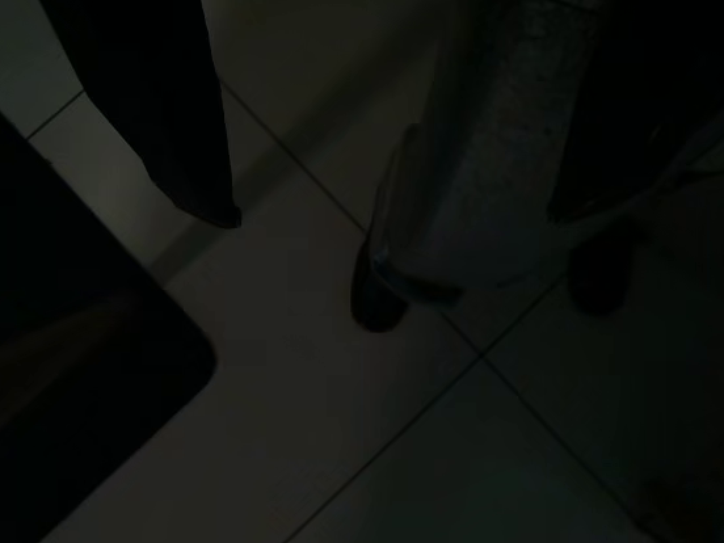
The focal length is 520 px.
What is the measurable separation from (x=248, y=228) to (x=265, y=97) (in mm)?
164

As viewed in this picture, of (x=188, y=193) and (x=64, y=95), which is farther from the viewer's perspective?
(x=64, y=95)

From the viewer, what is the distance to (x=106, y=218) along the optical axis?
62.3cm

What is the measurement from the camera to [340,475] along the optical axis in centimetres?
60.1

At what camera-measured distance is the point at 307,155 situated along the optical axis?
634mm

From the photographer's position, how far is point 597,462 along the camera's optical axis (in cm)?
60.0

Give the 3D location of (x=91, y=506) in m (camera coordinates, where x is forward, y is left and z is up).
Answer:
(0.591, 0.315, -0.274)

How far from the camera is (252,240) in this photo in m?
0.622

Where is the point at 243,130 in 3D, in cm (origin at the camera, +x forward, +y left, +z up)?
(63.6, 14.5, 17.1)

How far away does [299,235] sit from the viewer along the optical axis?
624 millimetres

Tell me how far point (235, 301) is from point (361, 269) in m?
0.155

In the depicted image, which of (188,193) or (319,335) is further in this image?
(319,335)

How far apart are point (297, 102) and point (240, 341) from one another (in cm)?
29.7

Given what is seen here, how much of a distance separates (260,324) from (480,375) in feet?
0.868

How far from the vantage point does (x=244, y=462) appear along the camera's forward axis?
60.0 cm

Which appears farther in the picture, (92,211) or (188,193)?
(92,211)

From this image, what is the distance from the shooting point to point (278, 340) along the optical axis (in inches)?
24.10

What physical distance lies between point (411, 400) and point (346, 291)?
14.7 cm

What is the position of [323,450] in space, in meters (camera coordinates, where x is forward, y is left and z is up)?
(0.603, 0.045, -0.209)

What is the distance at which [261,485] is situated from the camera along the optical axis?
598 millimetres

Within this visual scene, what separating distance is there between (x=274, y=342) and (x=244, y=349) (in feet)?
0.119
